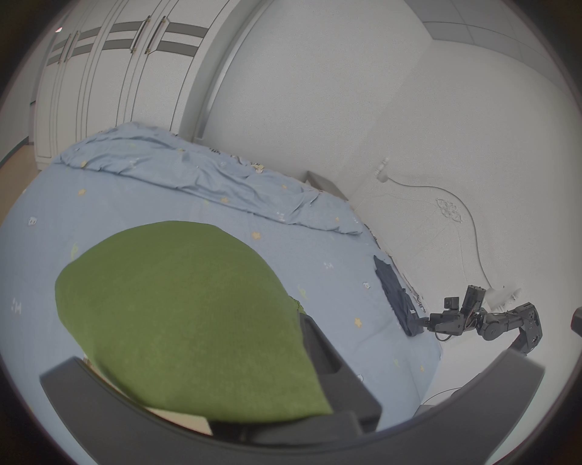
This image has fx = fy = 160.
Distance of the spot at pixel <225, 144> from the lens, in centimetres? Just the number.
130.2
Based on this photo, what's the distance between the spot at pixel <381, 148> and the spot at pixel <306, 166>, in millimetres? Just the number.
804
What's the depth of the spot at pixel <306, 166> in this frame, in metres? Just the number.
1.662
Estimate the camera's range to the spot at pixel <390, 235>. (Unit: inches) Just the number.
43.8
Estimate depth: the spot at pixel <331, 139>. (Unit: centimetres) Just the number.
150.1
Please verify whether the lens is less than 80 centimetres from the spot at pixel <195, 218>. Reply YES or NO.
YES
